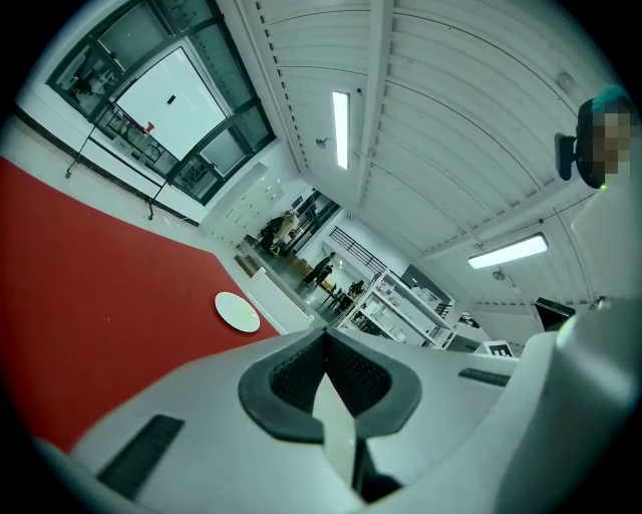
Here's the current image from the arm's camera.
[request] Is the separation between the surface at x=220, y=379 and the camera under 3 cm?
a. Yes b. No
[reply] b
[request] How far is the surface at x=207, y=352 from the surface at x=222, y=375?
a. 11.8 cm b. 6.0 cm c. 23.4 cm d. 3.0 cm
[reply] c
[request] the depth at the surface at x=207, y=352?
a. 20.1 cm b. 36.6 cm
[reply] a
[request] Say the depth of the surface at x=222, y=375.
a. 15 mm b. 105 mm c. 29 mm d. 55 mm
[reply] d
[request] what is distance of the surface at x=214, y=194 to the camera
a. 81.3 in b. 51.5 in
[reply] a
